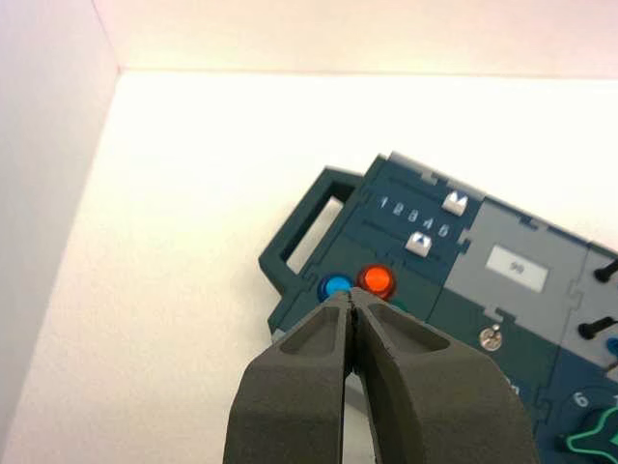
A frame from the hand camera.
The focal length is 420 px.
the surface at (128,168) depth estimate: 512 mm
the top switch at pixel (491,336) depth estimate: 321 mm
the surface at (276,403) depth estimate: 72 mm
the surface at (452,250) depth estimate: 358 mm
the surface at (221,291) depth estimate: 432 mm
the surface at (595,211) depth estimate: 478 mm
